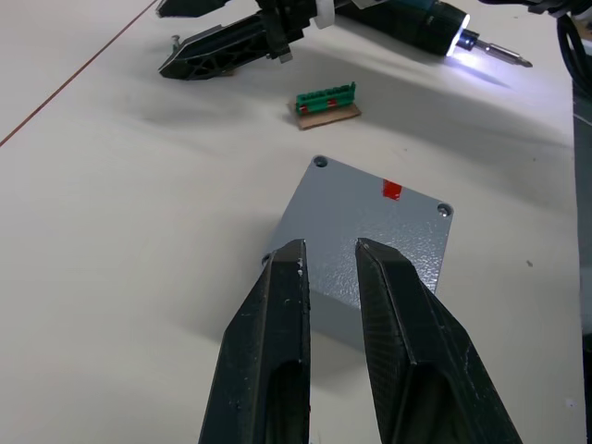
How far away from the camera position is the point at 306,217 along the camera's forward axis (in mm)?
163

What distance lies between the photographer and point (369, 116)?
28.5cm

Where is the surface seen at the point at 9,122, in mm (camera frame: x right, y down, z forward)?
(-193, -67, 240)

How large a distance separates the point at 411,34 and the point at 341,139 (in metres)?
0.140

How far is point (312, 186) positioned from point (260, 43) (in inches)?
5.20

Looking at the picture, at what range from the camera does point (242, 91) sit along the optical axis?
0.280 m

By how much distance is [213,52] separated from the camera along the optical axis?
242mm

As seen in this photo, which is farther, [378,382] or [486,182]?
[486,182]

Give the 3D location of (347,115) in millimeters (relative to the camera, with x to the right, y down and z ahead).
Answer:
(38, -81, 276)

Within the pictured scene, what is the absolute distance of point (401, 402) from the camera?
62 millimetres

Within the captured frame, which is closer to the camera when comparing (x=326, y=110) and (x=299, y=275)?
(x=299, y=275)

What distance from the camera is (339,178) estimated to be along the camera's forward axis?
0.176 meters

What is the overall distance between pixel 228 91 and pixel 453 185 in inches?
7.19

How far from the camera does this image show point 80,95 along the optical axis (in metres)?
0.259

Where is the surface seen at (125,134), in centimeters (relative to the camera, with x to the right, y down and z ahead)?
(-11.7, -5.9, 24.5)

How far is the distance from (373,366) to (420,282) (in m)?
0.020

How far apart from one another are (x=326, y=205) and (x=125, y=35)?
252 mm

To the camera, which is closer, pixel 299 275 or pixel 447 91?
pixel 299 275

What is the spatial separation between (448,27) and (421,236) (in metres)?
0.238

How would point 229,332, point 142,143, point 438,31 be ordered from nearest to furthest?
point 229,332, point 142,143, point 438,31

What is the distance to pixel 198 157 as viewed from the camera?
0.242 m

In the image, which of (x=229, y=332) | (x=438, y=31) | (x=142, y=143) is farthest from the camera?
(x=438, y=31)

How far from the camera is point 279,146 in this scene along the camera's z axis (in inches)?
10.04
